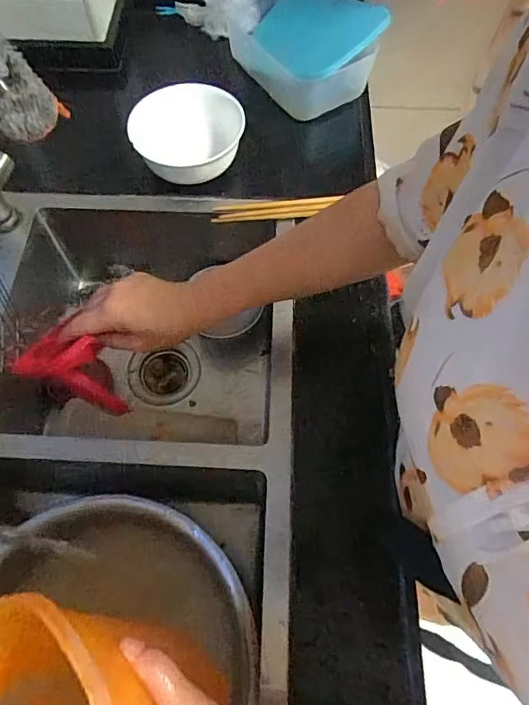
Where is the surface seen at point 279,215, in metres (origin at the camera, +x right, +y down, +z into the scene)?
(0.018, -0.182, 0.627)

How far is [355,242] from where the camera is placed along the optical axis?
43.1cm

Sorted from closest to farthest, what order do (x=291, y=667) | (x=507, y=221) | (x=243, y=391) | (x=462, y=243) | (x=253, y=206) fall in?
(x=507, y=221) → (x=462, y=243) → (x=291, y=667) → (x=253, y=206) → (x=243, y=391)

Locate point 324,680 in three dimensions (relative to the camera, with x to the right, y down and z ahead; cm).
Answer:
(4.9, 27.0, 42.1)

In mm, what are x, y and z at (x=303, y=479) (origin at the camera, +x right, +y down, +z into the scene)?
(38, 125, 500)

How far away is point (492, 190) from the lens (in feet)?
0.884

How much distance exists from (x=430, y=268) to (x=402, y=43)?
2.408ft

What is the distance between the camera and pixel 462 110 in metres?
0.941

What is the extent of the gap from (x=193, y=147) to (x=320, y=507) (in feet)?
1.571

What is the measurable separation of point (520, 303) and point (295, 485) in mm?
306

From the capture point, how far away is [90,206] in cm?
63.8

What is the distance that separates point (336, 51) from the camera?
2.272 feet

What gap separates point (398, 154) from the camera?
3.267ft

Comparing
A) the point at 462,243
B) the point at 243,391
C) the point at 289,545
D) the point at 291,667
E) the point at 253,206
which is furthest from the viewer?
the point at 243,391

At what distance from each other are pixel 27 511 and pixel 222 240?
1.542ft

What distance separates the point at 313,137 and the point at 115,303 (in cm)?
44.8

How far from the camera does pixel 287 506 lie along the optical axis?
48.8 cm

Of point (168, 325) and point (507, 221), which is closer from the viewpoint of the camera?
point (507, 221)

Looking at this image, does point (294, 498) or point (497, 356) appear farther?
point (294, 498)

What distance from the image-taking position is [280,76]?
2.376ft

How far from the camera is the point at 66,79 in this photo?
31.51 inches

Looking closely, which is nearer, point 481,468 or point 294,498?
point 481,468

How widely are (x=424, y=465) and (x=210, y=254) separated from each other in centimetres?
48.4
